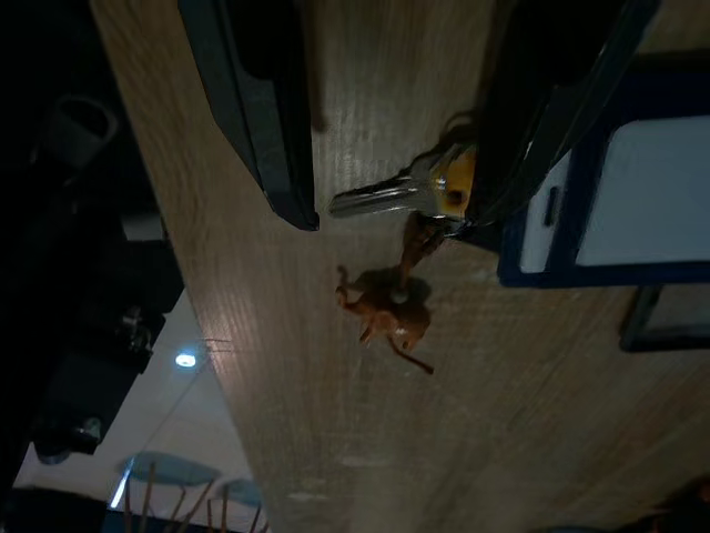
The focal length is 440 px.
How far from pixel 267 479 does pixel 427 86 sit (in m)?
0.33

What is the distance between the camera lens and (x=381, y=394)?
24.0cm

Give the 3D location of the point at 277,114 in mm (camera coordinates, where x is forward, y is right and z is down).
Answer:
(72, -13, -27)

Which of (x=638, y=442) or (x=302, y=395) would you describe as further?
(x=638, y=442)

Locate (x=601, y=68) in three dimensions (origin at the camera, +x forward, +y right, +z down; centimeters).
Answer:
(6.4, 3.7, -3.1)

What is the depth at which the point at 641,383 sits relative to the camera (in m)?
0.22

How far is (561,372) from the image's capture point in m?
0.22

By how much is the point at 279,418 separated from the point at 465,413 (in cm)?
11.0

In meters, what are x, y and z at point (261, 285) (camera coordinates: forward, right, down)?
(0.176, -0.037, 0.004)

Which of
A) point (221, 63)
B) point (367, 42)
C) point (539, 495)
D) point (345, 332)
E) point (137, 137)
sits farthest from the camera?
point (539, 495)

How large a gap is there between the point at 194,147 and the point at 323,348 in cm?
11.1

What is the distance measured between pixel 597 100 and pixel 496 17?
0.05m

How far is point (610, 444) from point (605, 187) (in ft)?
0.74

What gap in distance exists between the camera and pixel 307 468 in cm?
32.7

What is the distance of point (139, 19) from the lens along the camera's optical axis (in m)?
0.10

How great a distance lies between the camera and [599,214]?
0.431 ft

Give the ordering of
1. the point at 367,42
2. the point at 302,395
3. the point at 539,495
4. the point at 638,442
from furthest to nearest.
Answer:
the point at 539,495
the point at 638,442
the point at 302,395
the point at 367,42

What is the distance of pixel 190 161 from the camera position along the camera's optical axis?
0.438ft

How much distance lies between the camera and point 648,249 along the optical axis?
0.14 meters

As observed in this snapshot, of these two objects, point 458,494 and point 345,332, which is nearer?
point 345,332

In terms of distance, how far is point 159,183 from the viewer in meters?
0.14

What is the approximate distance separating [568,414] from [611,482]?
0.13 metres
